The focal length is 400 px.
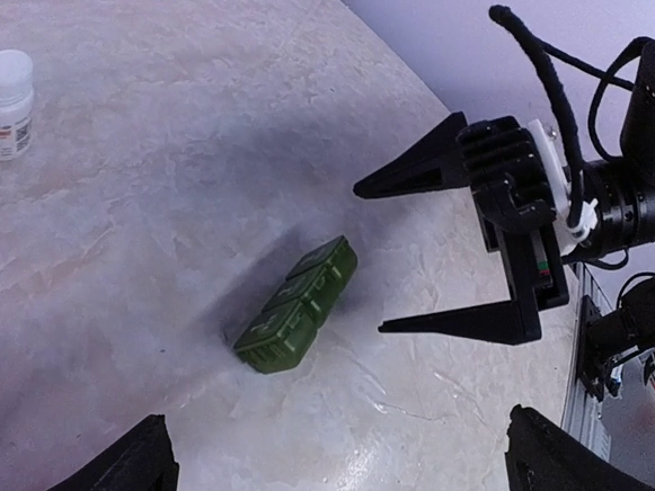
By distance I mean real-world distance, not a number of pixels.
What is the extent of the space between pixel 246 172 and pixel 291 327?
0.452 feet

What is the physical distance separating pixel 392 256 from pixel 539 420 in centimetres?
24.9

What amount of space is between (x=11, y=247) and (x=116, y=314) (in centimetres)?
6.8

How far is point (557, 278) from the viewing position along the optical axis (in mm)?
170

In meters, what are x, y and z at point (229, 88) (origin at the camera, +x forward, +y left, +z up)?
(0.319, 0.085, 0.135)

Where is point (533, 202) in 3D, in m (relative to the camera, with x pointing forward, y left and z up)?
(0.120, -0.069, 0.014)

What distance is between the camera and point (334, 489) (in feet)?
0.64

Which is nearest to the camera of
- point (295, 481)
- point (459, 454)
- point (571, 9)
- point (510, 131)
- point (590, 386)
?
point (510, 131)

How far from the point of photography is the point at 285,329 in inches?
7.24

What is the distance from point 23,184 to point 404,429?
279 mm

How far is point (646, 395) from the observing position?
0.57 meters

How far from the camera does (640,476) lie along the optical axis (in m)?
0.41

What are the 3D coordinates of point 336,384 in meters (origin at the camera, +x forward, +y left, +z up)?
(0.233, -0.005, -0.085)

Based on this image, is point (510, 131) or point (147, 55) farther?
point (147, 55)

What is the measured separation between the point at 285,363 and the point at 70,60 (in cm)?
26.6

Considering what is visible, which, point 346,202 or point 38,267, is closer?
point 38,267

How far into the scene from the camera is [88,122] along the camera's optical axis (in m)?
0.22

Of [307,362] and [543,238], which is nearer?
[543,238]

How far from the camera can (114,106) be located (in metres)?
0.24

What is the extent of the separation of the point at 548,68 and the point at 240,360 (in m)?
0.20

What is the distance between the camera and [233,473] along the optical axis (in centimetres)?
17.1

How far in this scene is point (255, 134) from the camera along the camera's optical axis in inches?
12.11

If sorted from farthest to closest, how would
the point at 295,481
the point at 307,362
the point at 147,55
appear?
the point at 147,55 > the point at 307,362 > the point at 295,481
